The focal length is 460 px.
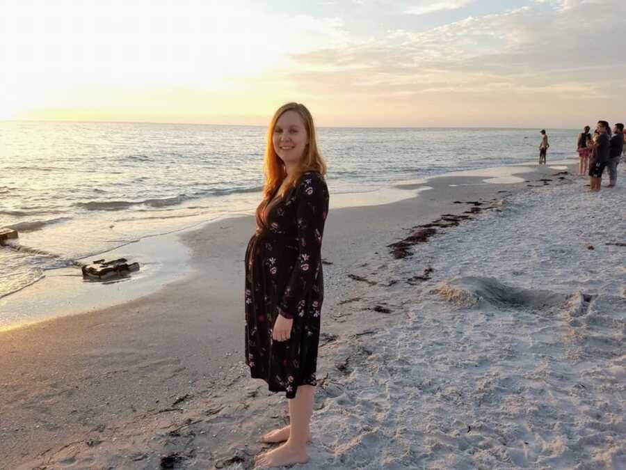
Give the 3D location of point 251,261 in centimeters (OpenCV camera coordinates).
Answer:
(-34, 14, 252)

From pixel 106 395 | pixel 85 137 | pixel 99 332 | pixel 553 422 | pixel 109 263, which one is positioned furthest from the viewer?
pixel 85 137

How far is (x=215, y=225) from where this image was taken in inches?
414

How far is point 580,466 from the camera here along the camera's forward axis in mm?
2604

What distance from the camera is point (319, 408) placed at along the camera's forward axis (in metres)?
3.21

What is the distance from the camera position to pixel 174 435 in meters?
2.98

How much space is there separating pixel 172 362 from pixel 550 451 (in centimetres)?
299

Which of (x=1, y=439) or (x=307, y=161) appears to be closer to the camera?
(x=307, y=161)

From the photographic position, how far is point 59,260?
25.5 ft

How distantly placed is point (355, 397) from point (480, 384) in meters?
0.97

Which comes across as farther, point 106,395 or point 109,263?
point 109,263

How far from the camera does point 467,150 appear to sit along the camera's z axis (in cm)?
4562

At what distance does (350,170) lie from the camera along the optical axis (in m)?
26.2

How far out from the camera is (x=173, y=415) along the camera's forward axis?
3271mm

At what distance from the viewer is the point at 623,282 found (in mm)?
5379

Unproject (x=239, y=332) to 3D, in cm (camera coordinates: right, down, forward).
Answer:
(-75, 100, 471)

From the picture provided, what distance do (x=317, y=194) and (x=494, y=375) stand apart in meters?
2.35

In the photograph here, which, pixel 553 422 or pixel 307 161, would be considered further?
pixel 553 422

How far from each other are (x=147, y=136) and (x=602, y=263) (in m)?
69.3

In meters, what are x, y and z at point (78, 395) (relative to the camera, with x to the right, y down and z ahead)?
(-1.83, 1.25, 3.59)

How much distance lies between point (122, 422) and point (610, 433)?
3.21 m

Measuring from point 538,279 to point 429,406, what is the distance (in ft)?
10.5

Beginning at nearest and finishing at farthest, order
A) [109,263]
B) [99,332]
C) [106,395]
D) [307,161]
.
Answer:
[307,161] < [106,395] < [99,332] < [109,263]
